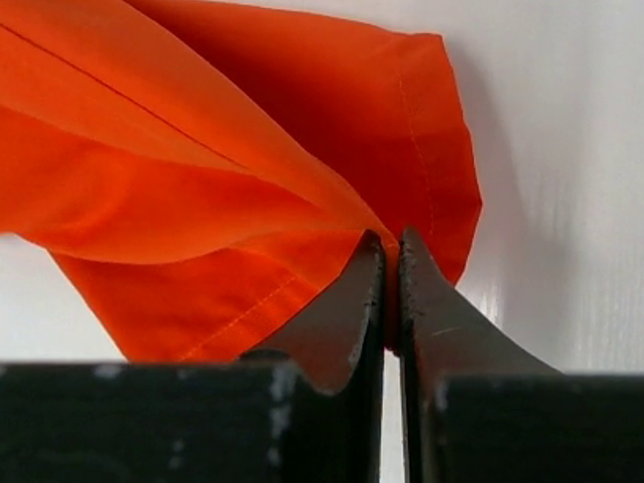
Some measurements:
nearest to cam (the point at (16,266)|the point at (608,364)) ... point at (608,364)
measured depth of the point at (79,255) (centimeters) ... 31
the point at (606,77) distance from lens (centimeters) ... 22
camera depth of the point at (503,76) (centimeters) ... 24
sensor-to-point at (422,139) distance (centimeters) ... 24
